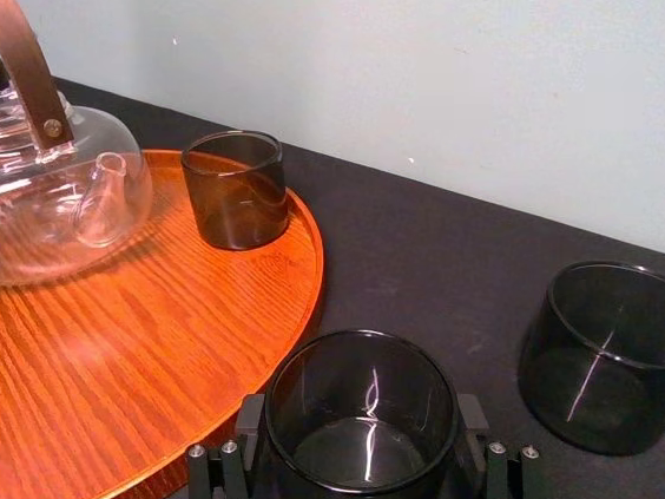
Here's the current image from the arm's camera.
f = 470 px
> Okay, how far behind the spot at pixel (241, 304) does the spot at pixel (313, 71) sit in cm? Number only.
15.3
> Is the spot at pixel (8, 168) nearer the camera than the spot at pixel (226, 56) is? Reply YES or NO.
YES
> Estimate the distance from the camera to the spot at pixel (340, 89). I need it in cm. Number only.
42.4
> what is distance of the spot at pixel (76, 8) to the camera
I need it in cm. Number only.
59.7
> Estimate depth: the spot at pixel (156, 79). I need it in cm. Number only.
57.1
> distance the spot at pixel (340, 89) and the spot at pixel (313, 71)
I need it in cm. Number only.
3.2
